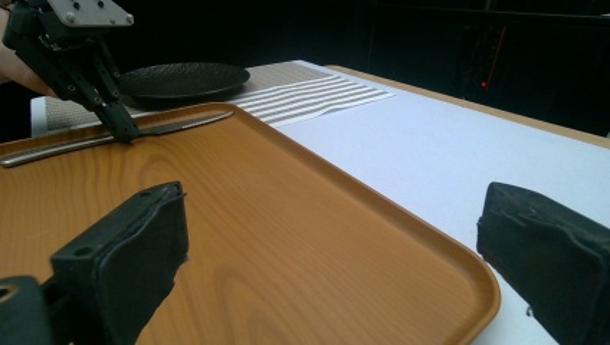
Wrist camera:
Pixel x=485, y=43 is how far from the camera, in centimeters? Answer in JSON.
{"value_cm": 118.0}
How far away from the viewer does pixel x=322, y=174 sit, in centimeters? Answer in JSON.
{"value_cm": 27.7}
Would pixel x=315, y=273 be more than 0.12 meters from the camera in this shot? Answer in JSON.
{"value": true}
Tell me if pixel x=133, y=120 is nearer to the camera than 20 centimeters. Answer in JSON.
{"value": false}
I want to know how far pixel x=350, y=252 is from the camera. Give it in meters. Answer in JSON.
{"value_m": 0.200}
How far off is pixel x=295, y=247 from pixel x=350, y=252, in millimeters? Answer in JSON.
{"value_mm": 35}
